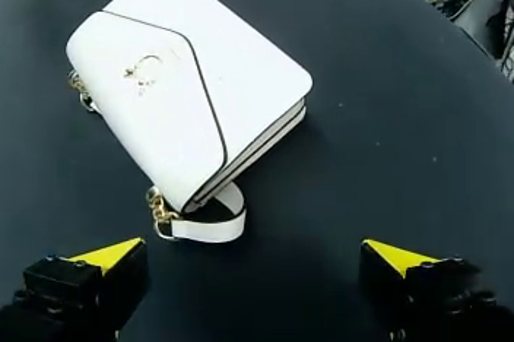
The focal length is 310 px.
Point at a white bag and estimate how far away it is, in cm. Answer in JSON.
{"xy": [197, 94], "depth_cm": 21.2}
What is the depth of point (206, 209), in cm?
22.5
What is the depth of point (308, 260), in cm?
23.5
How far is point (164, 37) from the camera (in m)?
0.231
